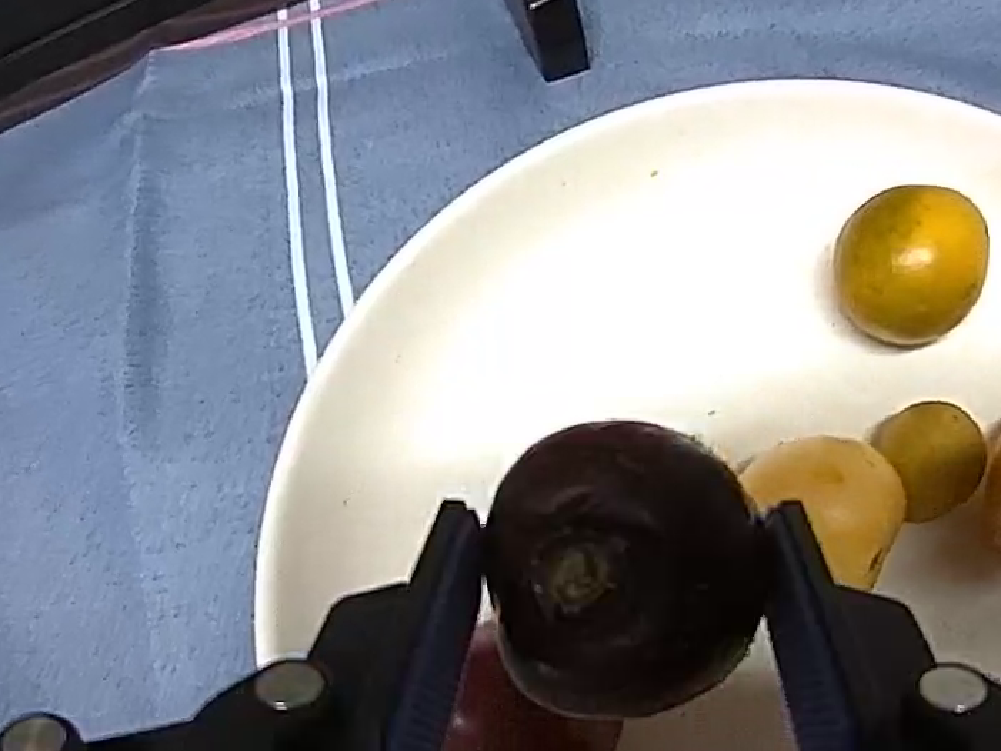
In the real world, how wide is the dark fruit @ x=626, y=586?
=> around 3.7 cm
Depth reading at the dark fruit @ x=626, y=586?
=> around 10.7 cm
